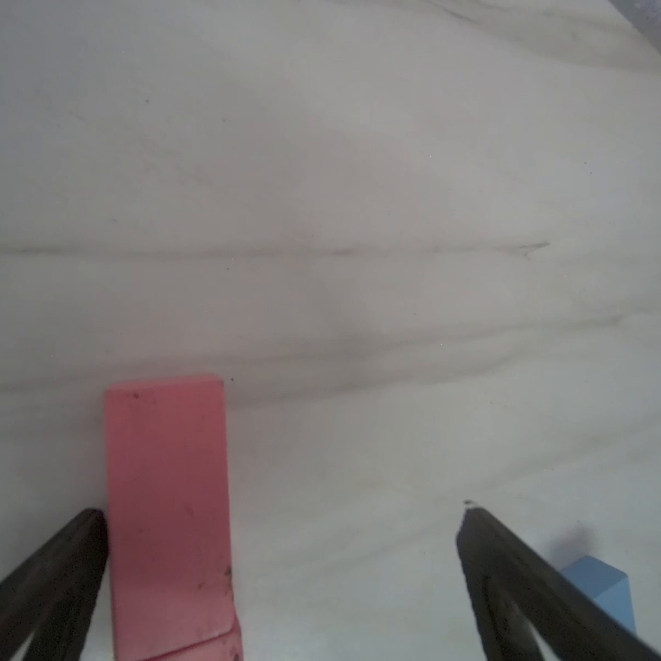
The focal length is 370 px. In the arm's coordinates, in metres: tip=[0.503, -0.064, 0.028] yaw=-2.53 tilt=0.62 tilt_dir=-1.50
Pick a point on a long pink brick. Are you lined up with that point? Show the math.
Long pink brick: at (167, 515)
Going straight down, the gripper lands at: (264, 502)
Gap right in the image ≈ -0.028 m
Gap up in the image ≈ 0.006 m (as if seen from straight overhead; perspective puts the point's pixel below the landing spot)
Image right, in the arm's axes = (cos(yaw), sin(yaw)) = (cos(-2.53), sin(-2.53)) = (-0.819, -0.574)
Image up, in the arm's axes = (-sin(yaw), cos(yaw)) = (0.574, -0.819)
Move = gap right × image right + gap up × image up = -0.028 × (-0.819, -0.574) + 0.006 × (0.574, -0.819) = (0.026, 0.011) m
New position = tip + move = (0.503, -0.064) + (0.026, 0.011) = (0.529, -0.053) m
Distance to move = √(0.026² + 0.011²) = 0.028 m
Lined up (within 0.02 m)? 0.028 ≥ 0.02, so no
